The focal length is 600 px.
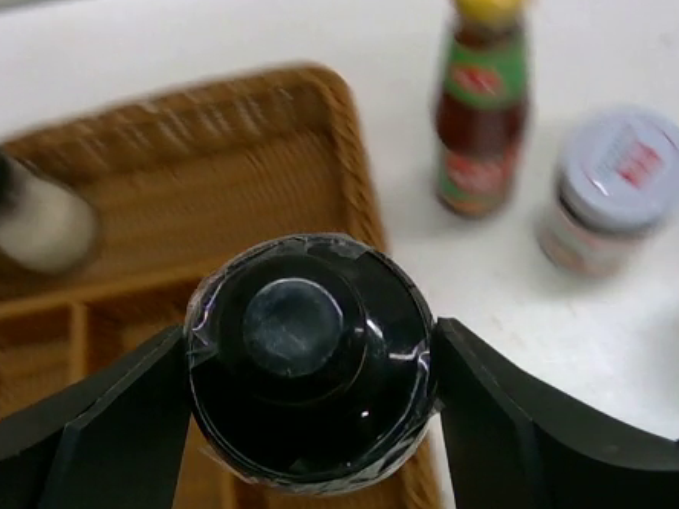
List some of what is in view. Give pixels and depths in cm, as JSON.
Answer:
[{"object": "sauce bottle", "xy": [484, 86], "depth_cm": 26.9}, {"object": "black-capped bottle", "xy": [294, 329], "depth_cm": 12.4}]

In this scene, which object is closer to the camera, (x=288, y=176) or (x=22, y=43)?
(x=288, y=176)

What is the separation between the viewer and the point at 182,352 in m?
0.133

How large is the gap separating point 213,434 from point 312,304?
3.5 cm

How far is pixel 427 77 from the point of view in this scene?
439mm

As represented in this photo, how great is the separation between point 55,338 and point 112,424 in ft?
1.146

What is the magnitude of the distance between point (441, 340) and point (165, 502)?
0.068 metres

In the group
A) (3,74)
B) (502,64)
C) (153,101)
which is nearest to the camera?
(502,64)

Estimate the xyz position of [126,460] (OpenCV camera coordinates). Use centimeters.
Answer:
(-3.6, 3.4, 9.9)

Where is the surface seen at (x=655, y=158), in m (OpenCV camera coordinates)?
(0.153, -0.047, 0.291)

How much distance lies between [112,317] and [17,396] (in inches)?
3.57

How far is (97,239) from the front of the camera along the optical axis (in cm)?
42.6

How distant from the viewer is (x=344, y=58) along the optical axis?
1.501 feet

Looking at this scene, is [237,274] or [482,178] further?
[482,178]

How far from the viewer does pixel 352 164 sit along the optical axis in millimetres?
354

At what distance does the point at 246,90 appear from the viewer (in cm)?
39.0

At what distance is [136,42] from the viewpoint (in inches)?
19.69

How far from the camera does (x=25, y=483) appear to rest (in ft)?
0.222
